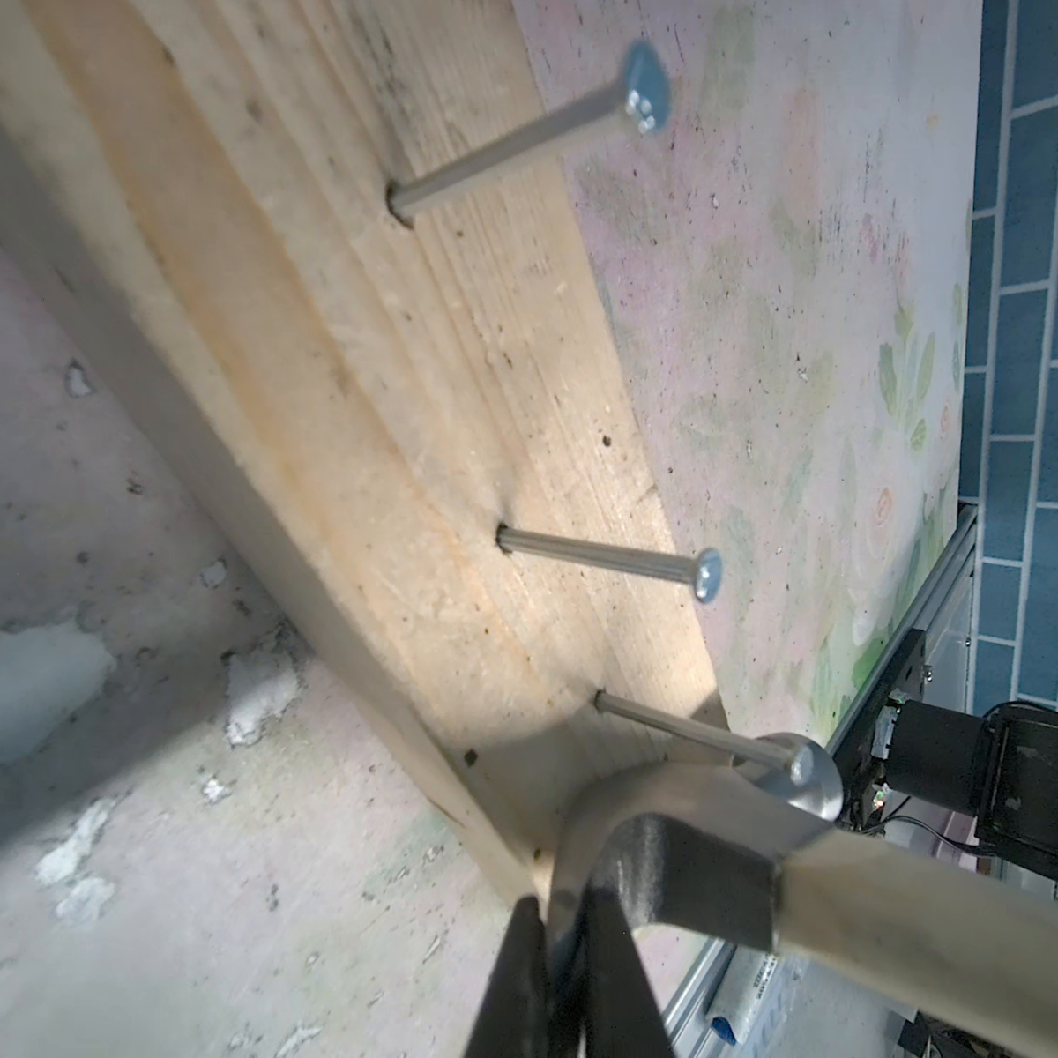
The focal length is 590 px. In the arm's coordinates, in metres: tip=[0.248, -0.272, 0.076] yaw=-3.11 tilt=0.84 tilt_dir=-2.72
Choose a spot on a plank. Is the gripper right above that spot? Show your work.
Plank: at (368, 376)
Spot straight below the gripper: (360, 757)
Error right in the image ≈ -0.014 m
Error up in the image ≈ 0.077 m
Image right, in the arm's axes = (cos(yaw), sin(yaw)) = (cos(-3.11), sin(-3.11)) = (-1.000, -0.032)
Image up, in the arm's axes = (-sin(yaw), cos(yaw)) = (0.032, -1.000)
Move = error right · image right + error up · image up = -0.014 · (-1.000, -0.032) + 0.077 · (0.032, -1.000) = (0.016, -0.077) m
New position = tip + move = (0.248, -0.272) + (0.016, -0.077) = (0.264, -0.349) m
Distance to move = √(0.016² + (-0.077)²) = 0.079 m
Lined up (within 0.02 m)? 0.079 ≥ 0.02, so no
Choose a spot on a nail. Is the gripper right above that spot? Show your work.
Nail: at (632, 100)
Spot straight below the gripper: (360, 757)
Error right in the image ≈ -0.009 m, ignoring height (the point only appears right of the landing spot because of the viewpoint)
Error up in the image ≈ 0.098 m
Image right, in the arm's axes = (cos(yaw), sin(yaw)) = (cos(-3.11), sin(-3.11)) = (-1.000, -0.032)
Image up, in the arm's axes = (-sin(yaw), cos(yaw)) = (0.032, -1.000)
Move = error right · image right + error up · image up = -0.009 · (-1.000, -0.032) + 0.098 · (0.032, -1.000) = (0.012, -0.098) m
New position = tip + move = (0.248, -0.272) + (0.012, -0.098) = (0.260, -0.370) m
Distance to move = √(0.012² + (-0.098)²) = 0.099 m
Lined up (within 0.02 m)? 0.099 ≥ 0.02, so no
